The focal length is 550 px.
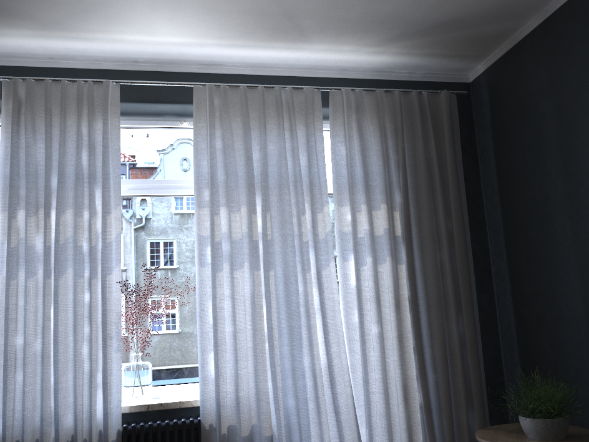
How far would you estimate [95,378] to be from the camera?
3.05 meters

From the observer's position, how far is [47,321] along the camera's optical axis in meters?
3.06

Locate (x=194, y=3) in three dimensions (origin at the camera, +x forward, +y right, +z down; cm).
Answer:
(304, -54, -118)

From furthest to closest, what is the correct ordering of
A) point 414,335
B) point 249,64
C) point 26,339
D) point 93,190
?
point 249,64 > point 414,335 > point 93,190 > point 26,339

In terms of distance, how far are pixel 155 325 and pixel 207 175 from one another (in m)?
1.04

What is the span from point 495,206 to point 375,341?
1.30 metres

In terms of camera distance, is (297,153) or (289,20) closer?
(289,20)

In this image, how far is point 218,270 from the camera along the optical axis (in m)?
3.29

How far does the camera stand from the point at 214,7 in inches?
121

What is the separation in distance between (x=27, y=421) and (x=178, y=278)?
1.19 meters

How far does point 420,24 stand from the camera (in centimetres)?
338

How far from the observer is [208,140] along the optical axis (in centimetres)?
346

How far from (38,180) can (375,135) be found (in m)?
2.12

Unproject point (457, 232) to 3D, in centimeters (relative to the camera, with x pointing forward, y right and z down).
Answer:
(366, 108, 8)

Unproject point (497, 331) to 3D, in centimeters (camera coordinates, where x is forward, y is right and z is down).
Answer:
(382, 141, 77)

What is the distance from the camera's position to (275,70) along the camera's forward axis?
3838 millimetres

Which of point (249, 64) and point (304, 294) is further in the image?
point (249, 64)

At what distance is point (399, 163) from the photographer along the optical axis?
371cm

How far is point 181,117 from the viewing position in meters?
3.89

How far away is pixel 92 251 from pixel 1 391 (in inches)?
34.4

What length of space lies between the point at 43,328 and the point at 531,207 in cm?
298

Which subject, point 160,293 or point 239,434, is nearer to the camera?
point 239,434

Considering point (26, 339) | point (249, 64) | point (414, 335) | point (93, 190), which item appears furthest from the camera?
point (249, 64)
